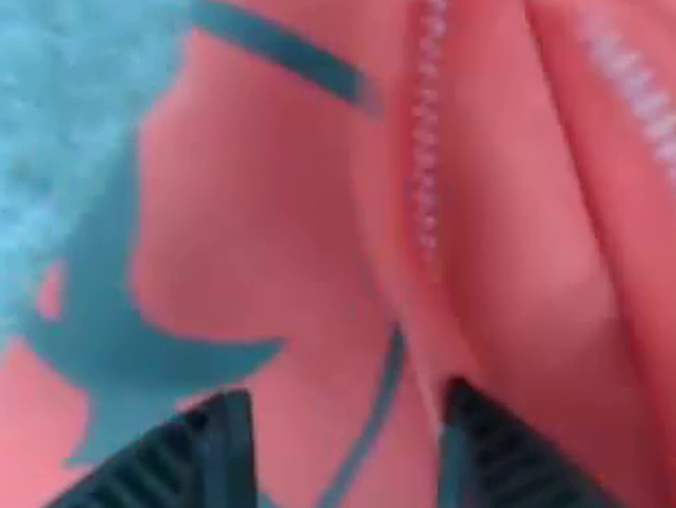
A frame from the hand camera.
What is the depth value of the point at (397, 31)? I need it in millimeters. 132 mm
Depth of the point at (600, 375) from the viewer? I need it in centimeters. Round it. 14 cm
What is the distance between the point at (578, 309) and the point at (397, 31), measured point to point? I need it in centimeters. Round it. 5 cm
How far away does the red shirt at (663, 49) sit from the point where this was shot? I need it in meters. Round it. 0.13 m
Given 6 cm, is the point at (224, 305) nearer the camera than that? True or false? false
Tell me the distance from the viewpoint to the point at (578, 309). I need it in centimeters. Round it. 14 cm
